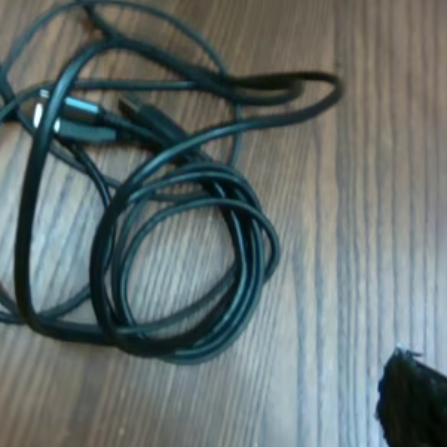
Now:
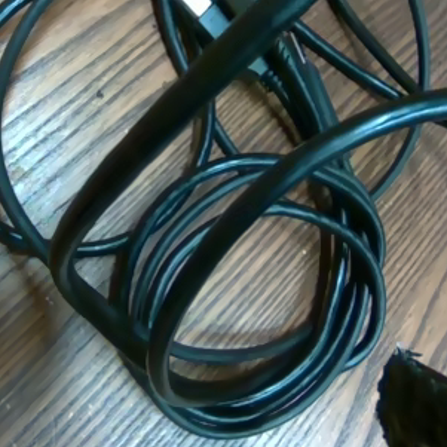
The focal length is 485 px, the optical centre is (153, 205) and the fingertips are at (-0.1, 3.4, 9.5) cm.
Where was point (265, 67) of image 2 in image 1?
[114, 131]
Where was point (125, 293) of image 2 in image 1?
[103, 313]
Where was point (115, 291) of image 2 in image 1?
[99, 317]
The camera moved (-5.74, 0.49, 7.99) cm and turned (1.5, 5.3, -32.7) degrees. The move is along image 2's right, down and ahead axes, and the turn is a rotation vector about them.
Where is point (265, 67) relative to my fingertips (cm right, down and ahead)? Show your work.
In image 1: (114, 131)
Lens distortion: small
Corrected for the turn = (114, 131) rotated by (-1.5, -5.3, 32.7) degrees = (114, 121)
Parallax in x = 114 - 265 = -151 px
Pixels from centre = 114 - 153 = -39 px
Depth = (focal length * move right - pixels from centre * move ahead) / parallax = (485 * (-5.74) - (-39) * 7.99) / (-151) = (-2783.9 - (-311.61)) / (-151) = -2472.29 / (-151) = 16.4 cm
Right of the camera = (x - centre x) * depth / focal length = (265 - 153) * 16.4 / 485 = 3.8 cm
Down from the camera = (y - centre y) * depth / focal length = (67 - 205) * 16.4 / 485 = -4.7 cm
From the fingertips = (right, down, depth) - fingertips = (3.8, -4.7, 16.4) - (-0.1, 3.4, 9.5) = (3.9, -8.1, 6.9) cm
Between the fingers? no
